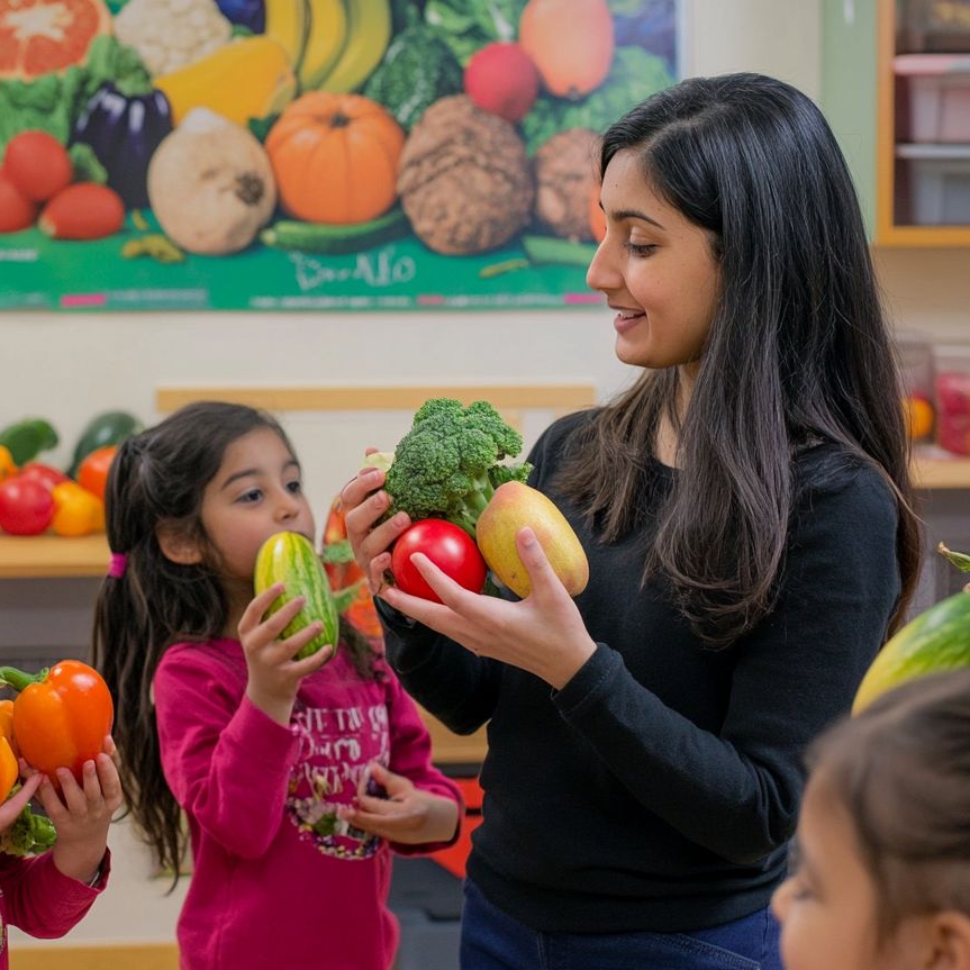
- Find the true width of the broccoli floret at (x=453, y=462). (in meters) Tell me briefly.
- Measured across, the broccoli floret at (x=453, y=462) comes to 0.12 meters.
